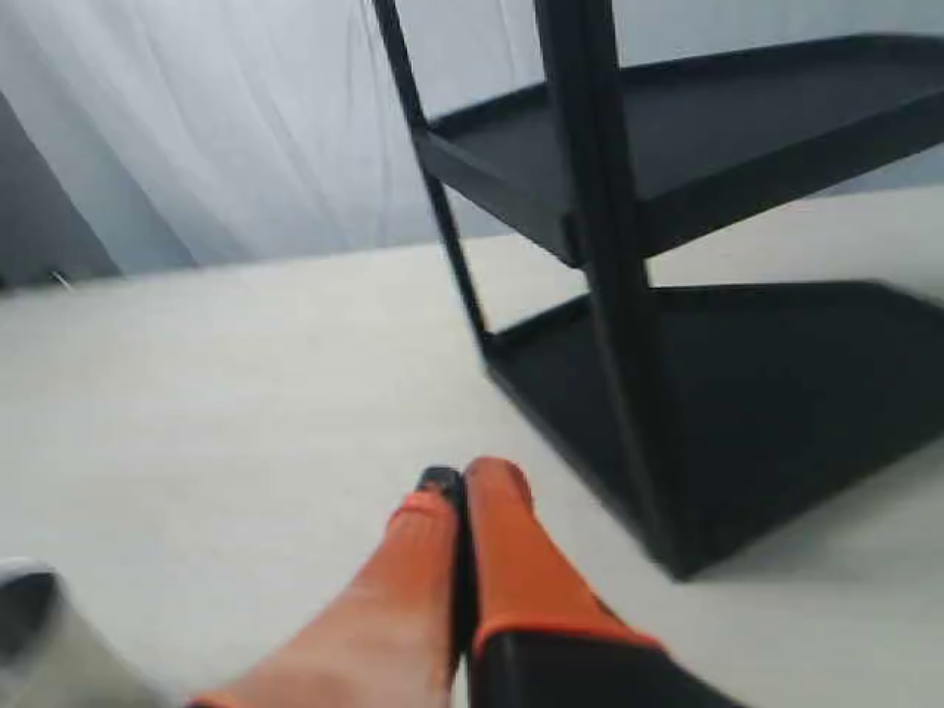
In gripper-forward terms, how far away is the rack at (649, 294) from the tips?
15.2 centimetres.

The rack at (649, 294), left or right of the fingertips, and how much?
6.8 centimetres to the right.

